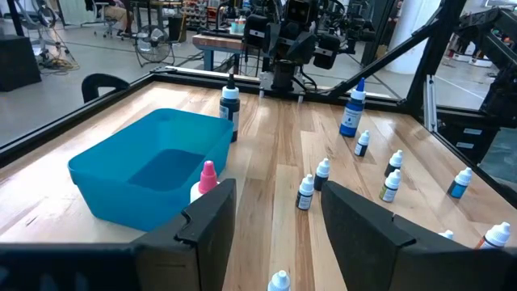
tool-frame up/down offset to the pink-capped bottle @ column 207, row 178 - down by 3.6 cm
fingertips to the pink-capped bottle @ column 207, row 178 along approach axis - 8.6 cm
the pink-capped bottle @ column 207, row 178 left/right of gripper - left
